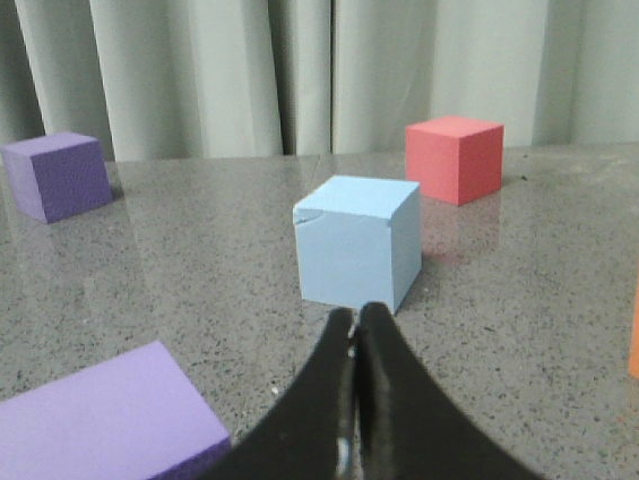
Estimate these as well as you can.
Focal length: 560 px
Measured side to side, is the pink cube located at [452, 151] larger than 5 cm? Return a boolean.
True
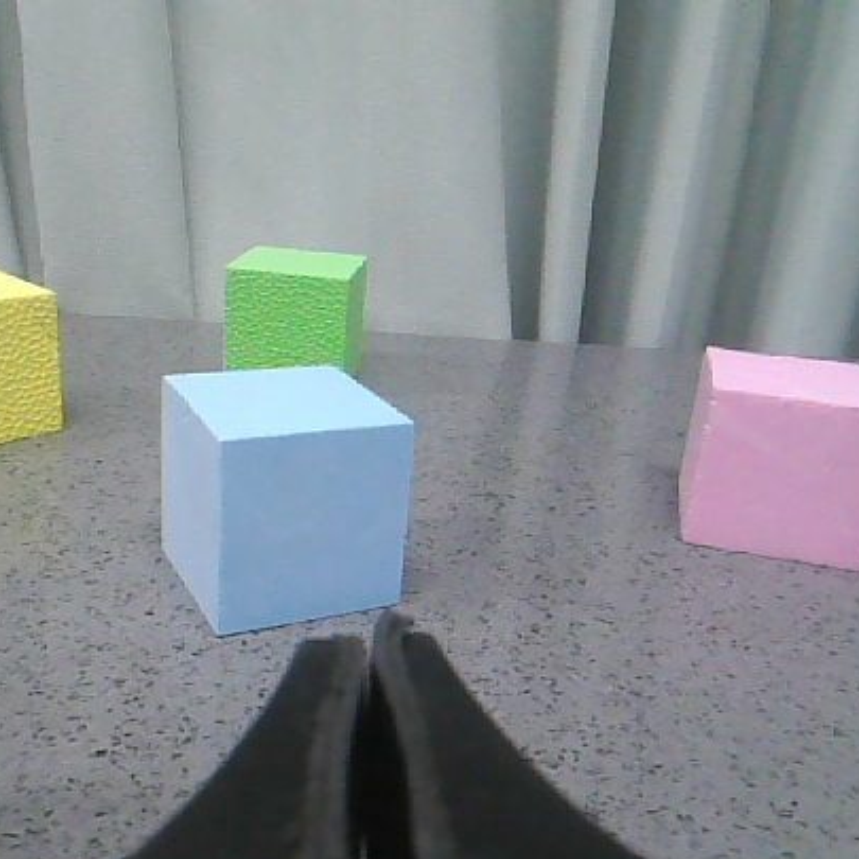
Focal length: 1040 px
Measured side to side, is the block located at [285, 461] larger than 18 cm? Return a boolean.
False
